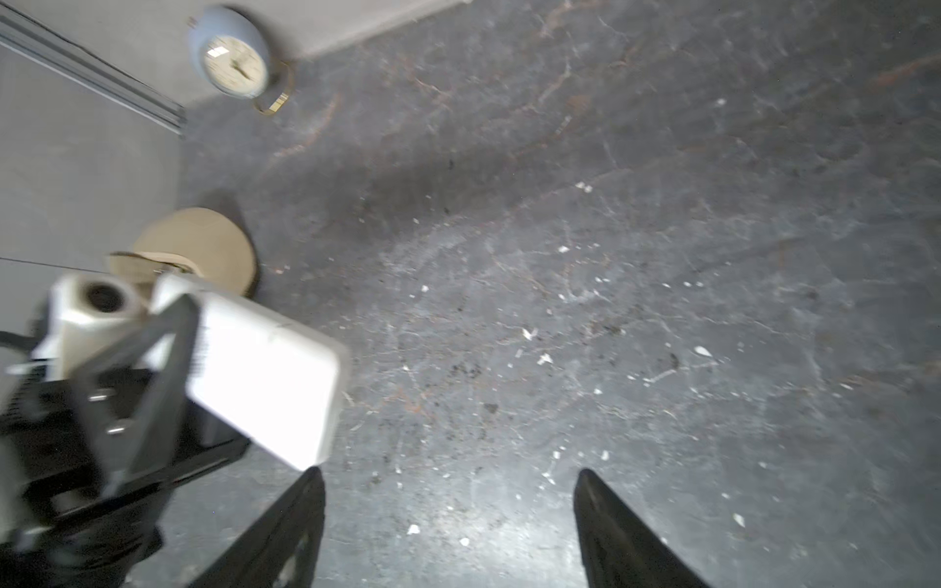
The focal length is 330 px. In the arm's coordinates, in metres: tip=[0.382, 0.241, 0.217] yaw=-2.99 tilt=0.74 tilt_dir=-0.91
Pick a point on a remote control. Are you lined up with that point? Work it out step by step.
Remote control: at (265, 376)
Where the gripper would land, going straight down: (545, 397)
Offset right in the picture ≈ -0.096 m
Offset up in the picture ≈ 0.025 m
Picture right, in the arm's axes = (cos(yaw), sin(yaw)) = (cos(-2.99), sin(-2.99)) = (-0.989, -0.151)
Picture up, in the arm's axes = (-sin(yaw), cos(yaw)) = (0.151, -0.989)
Move = offset right × picture right + offset up × picture up = -0.096 × (-0.989, -0.151) + 0.025 × (0.151, -0.989) = (0.099, -0.010) m
New position = tip + move = (0.382, 0.241) + (0.099, -0.010) = (0.481, 0.231) m
Distance to move = √(0.099² + (-0.010)²) = 0.100 m
Lined up (within 0.02 m)? 0.100 ≥ 0.02, so no
